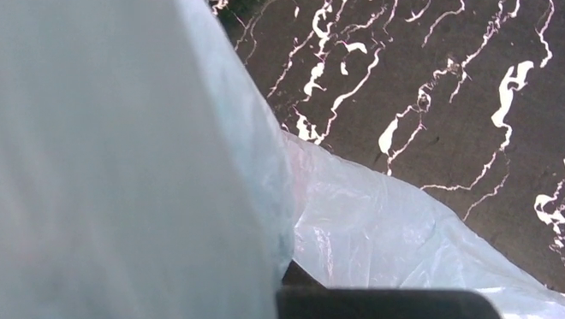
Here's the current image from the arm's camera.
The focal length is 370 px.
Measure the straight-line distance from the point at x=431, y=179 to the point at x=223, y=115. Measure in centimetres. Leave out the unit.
14.5
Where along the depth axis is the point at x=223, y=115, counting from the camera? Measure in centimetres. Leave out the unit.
19.2
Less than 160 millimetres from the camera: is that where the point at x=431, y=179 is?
no
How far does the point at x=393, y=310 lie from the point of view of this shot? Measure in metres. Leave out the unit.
0.034
